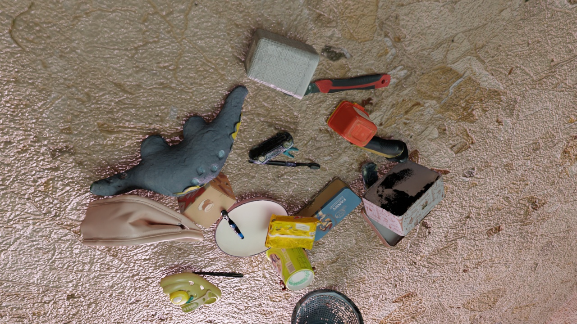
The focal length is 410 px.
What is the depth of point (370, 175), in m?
1.072
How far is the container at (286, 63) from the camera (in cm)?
77.2
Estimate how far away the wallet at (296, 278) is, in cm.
119.4
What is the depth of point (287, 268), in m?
1.058
